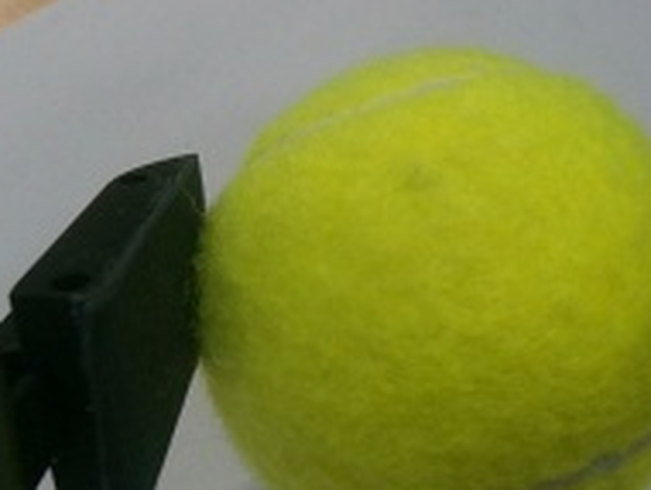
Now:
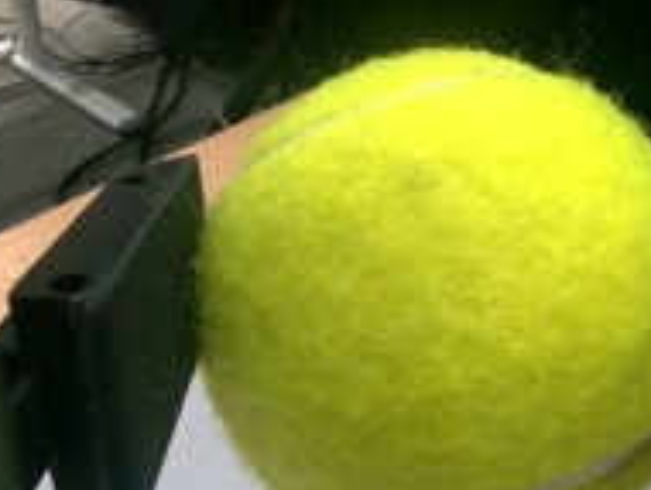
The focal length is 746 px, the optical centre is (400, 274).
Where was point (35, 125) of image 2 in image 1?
out of view
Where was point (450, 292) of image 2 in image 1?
moved
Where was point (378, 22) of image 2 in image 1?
out of view
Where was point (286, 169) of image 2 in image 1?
moved
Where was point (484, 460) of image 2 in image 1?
moved
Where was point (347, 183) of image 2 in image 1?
moved
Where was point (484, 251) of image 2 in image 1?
moved
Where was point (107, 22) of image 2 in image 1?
out of view
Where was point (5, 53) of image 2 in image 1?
out of view
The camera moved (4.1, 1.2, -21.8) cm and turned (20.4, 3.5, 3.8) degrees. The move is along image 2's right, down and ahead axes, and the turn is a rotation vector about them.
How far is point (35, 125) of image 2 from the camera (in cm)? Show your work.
In image 1: out of view, so can't triangulate
Estimated depth ≈ 174.8 cm
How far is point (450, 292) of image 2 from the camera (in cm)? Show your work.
In image 1: it moved, so can't triangulate
Estimated depth ≈ 8.6 cm
